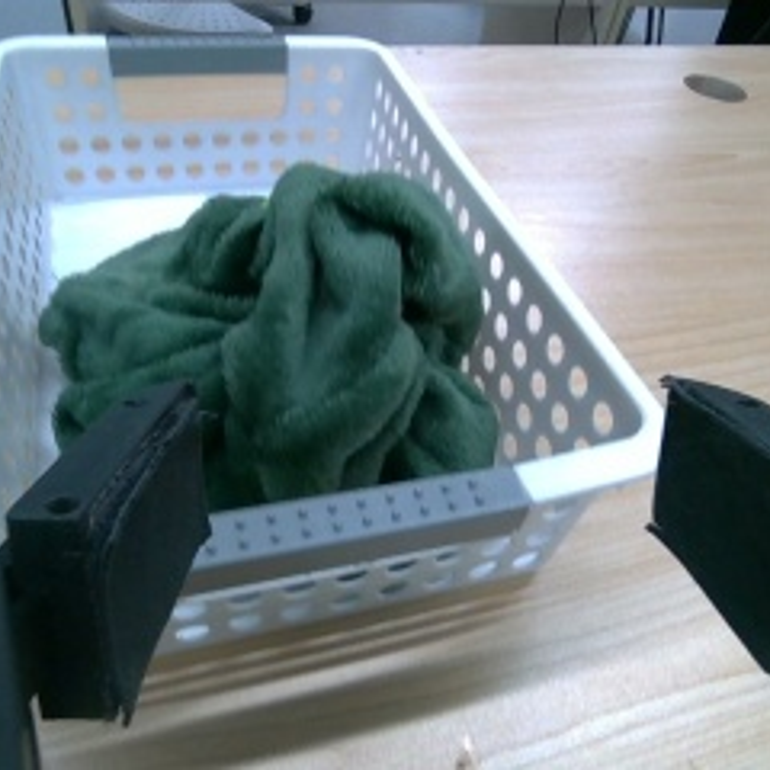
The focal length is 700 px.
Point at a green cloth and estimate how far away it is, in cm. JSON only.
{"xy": [299, 303], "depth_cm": 18.0}
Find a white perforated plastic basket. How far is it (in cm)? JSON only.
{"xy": [91, 168], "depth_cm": 32.8}
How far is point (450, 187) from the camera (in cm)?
26.0
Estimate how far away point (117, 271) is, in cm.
25.3
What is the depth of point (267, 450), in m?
0.169
